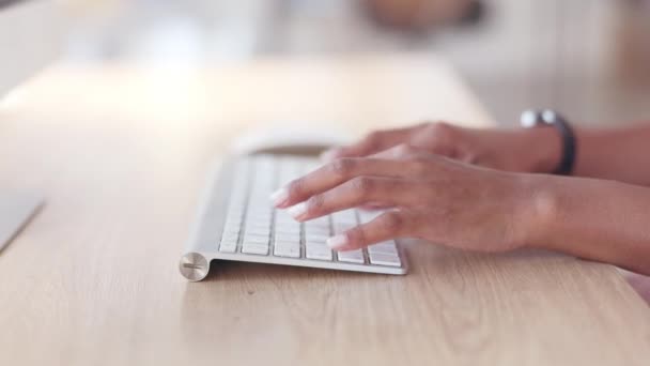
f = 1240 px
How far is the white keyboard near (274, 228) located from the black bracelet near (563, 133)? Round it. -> 27 cm
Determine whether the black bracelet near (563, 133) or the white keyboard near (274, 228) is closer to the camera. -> the white keyboard
